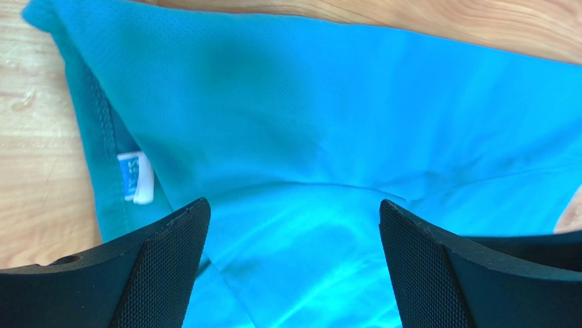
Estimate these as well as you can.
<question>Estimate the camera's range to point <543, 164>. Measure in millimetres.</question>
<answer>337 mm.</answer>
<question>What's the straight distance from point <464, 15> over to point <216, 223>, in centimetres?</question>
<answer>21.1 cm.</answer>
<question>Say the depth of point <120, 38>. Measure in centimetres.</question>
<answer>12.0 cm.</answer>
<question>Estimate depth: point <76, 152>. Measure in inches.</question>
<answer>5.2 in.</answer>
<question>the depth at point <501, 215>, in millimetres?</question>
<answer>348 mm.</answer>
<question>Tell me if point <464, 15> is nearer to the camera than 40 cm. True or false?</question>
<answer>True.</answer>
